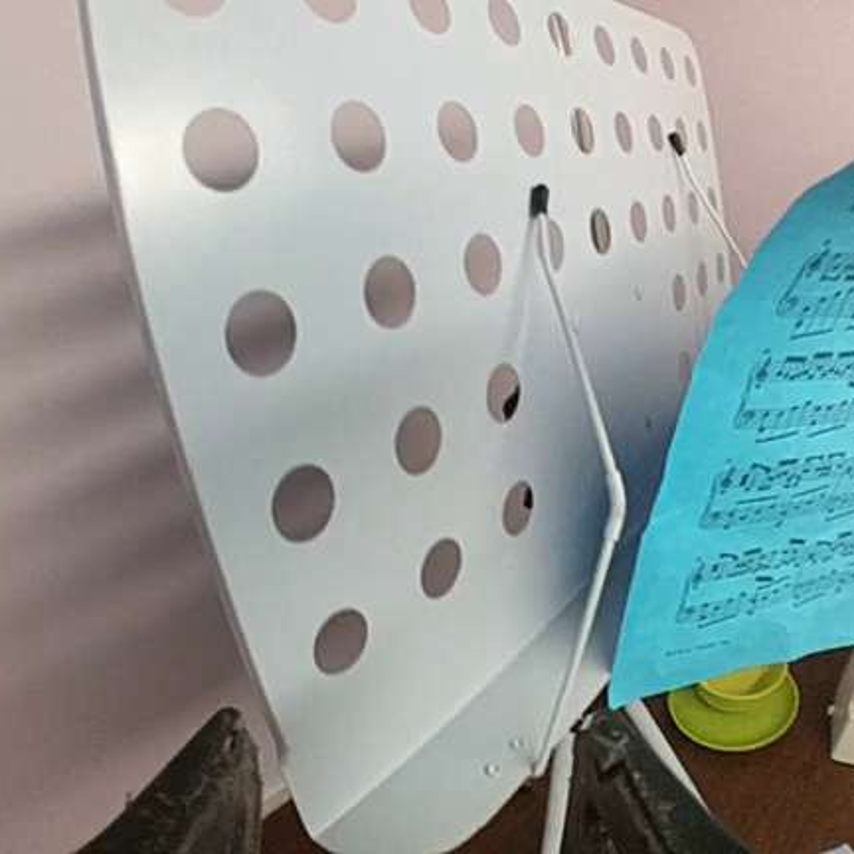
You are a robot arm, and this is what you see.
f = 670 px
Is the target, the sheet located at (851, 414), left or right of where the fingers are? My answer: right.
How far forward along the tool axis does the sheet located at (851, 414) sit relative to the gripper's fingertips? The sheet located at (851, 414): 10.8 cm.
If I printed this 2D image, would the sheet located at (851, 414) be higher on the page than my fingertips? Yes.
